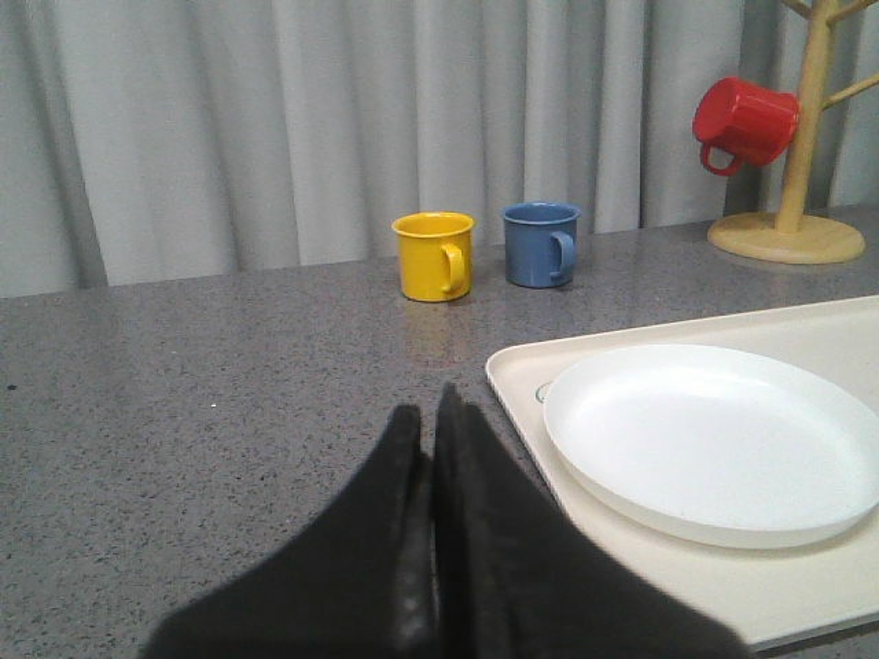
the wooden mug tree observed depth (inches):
28.6
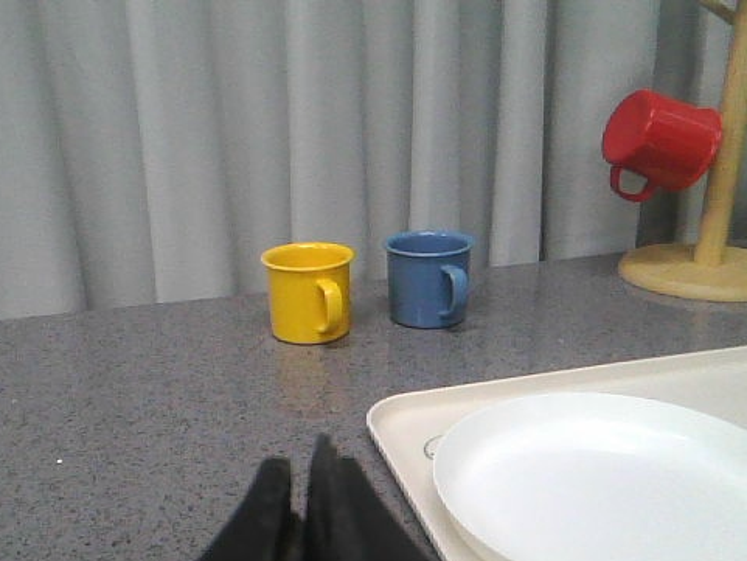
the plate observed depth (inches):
15.6
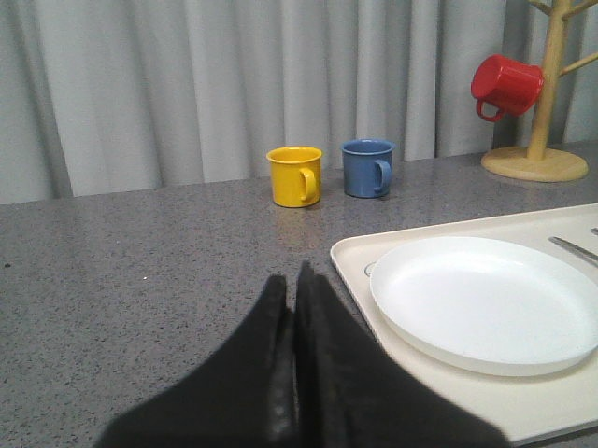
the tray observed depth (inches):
11.7
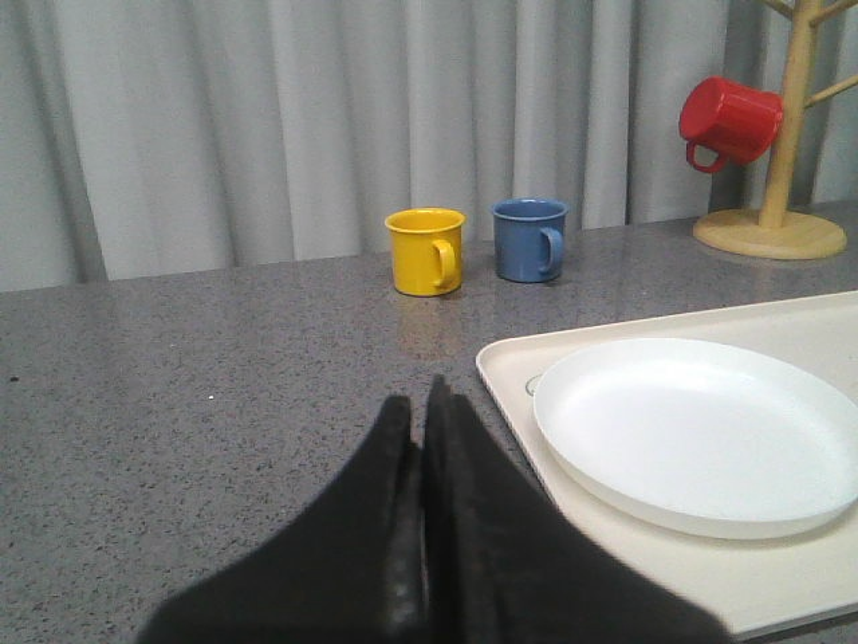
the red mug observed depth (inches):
25.9
